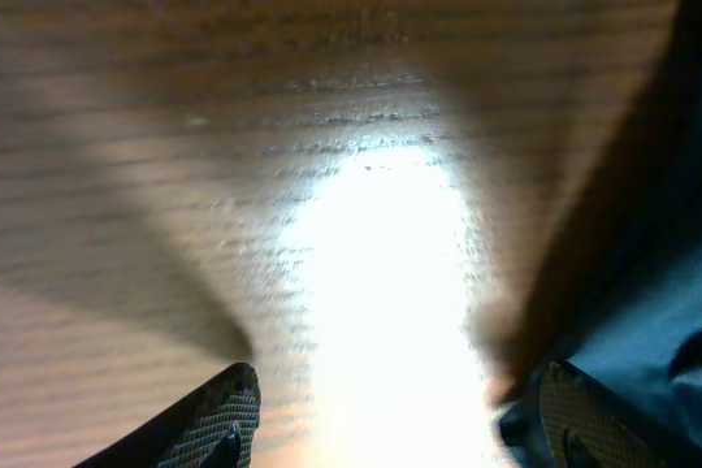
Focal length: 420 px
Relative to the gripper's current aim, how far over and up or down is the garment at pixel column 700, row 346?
7.1 centimeters right and 0.5 centimeters up.
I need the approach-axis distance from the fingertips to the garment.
Still 0.6 centimeters.
